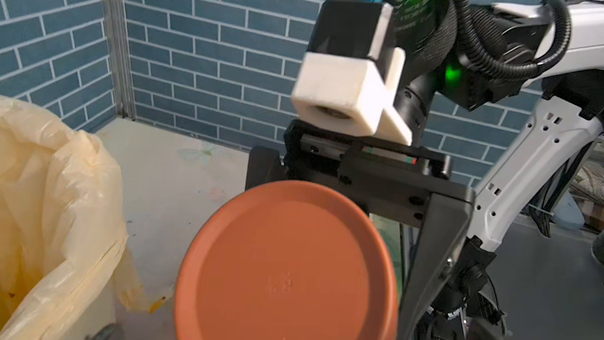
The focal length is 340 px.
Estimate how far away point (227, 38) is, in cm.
78.2
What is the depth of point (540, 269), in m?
0.638
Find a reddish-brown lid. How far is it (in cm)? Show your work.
Pixel: (286, 284)
Edge pixels: (176, 300), (396, 295)
Apparent size = √((396 − 176)² + (300 − 295)²) = 220 px
True size ≈ 7.7 cm
Distance from the camera = focal length × true size ÷ apparent size = 340 × 7.7 ÷ 220 = 11.9 cm
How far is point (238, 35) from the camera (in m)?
0.773
